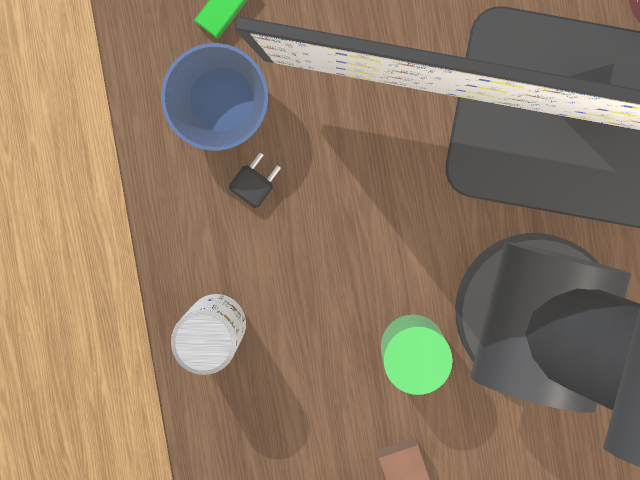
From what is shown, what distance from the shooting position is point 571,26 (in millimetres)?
1301

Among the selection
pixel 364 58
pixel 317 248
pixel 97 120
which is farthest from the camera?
pixel 97 120

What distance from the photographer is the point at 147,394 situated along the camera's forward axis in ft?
7.361

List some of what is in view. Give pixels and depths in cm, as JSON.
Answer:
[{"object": "can", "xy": [208, 334], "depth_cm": 119.8}, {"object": "charger", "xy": [252, 184], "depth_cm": 130.1}]

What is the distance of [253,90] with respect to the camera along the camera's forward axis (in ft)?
4.291

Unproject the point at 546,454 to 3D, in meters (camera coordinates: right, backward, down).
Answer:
(0.204, -1.336, 0.193)

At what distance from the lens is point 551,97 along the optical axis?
969 millimetres

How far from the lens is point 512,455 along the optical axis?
133.7 centimetres

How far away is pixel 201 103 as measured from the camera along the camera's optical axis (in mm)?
1316

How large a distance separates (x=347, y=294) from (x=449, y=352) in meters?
0.129

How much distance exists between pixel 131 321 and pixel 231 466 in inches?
36.31

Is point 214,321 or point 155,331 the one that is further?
point 155,331

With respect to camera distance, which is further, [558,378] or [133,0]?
[133,0]

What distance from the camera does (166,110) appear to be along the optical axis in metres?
1.240

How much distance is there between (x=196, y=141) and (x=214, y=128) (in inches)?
2.81

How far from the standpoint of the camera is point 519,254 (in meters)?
1.184

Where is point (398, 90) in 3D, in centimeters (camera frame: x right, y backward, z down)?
(7.0, -131.7, -13.3)

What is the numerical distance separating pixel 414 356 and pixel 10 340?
1139mm
